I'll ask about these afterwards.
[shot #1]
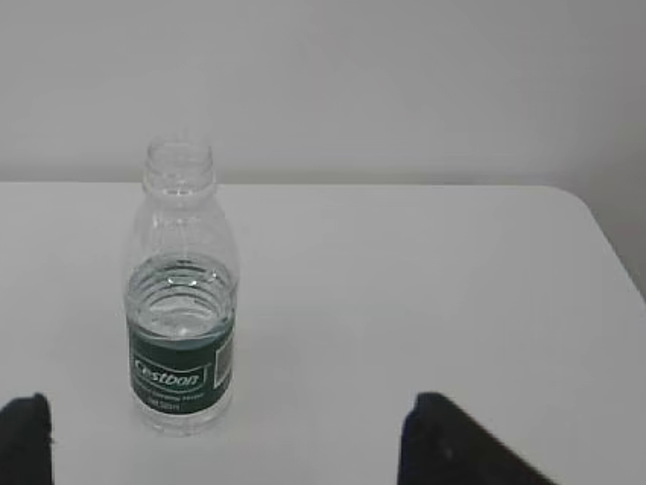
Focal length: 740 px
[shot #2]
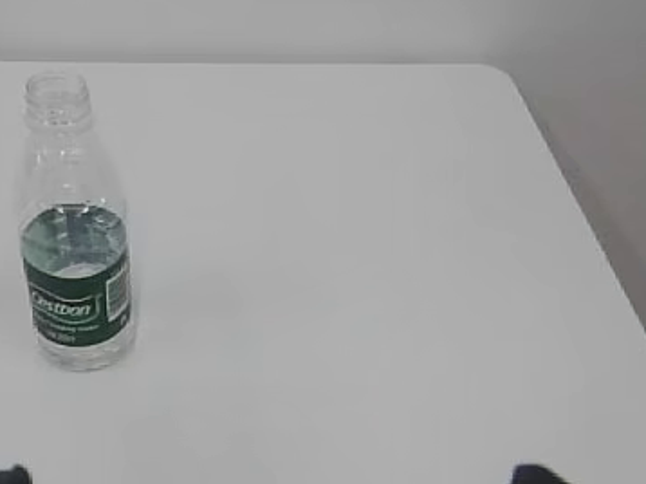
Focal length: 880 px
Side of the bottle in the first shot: left.
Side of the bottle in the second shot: left.
